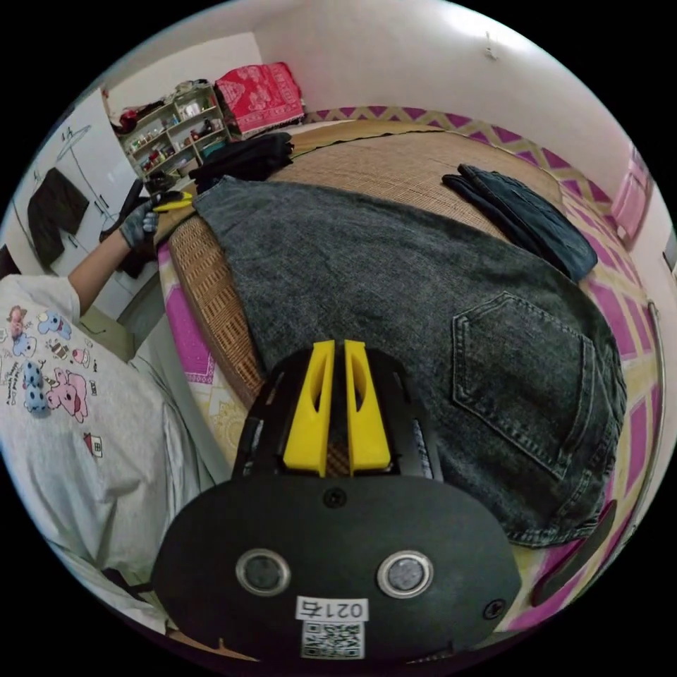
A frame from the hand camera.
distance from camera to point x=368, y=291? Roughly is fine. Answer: 23 centimeters
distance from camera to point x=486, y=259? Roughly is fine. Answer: 22 centimeters
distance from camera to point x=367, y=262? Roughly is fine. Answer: 25 centimeters
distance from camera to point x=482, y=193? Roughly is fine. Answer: 29 centimeters
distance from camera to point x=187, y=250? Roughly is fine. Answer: 38 centimeters
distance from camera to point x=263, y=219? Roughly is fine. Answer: 35 centimeters
